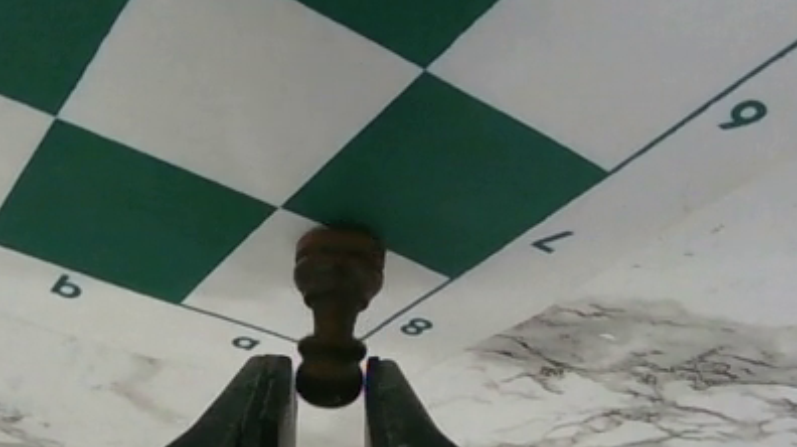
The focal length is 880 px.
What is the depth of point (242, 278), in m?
0.160
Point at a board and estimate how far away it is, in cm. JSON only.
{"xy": [25, 35], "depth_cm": 11.2}
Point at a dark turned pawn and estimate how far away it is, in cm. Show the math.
Location: (339, 254)
Opposite edges: (339, 228), (339, 405)
Size in the image = 405 - 228 = 177 px
Physical size ~ 2.9 cm
Distance = focal length * physical size / size in the image = 880 * 2.9 / 177 = 14.4 cm
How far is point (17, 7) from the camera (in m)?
0.108
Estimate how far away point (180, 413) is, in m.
0.214
